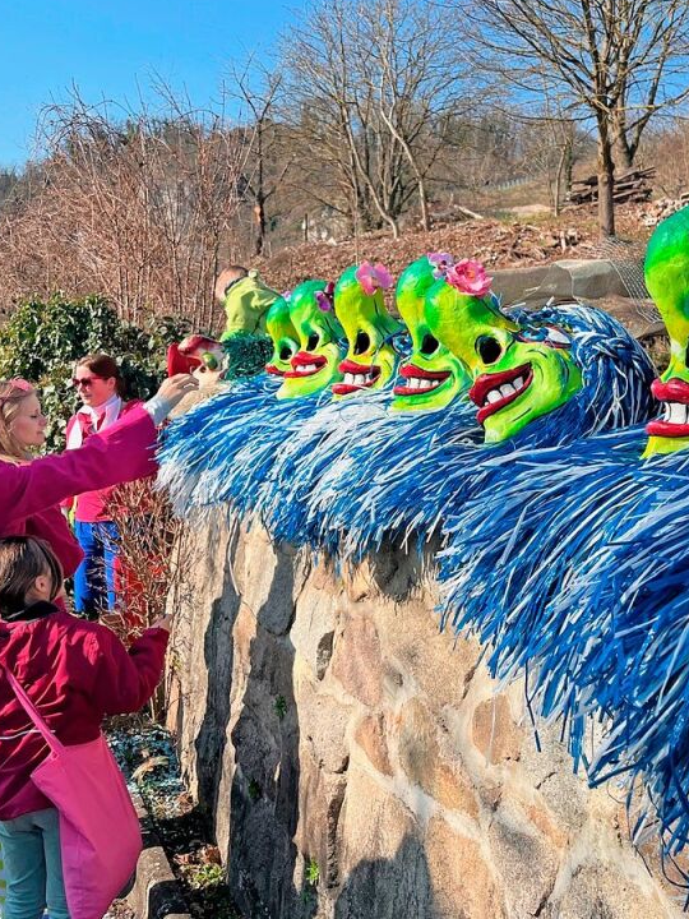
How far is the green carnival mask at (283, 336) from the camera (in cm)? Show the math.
Opposite edges: (279, 297), (283, 377)
Actual size ≈ 31.3 cm
Apparent size = √((283 − 279)² + (377 − 297)²) = 80 px
Focal length ≈ 940 px
Depth = focal length × actual size ÷ apparent size = 940 × 31.3 ÷ 80 = 367.8 cm
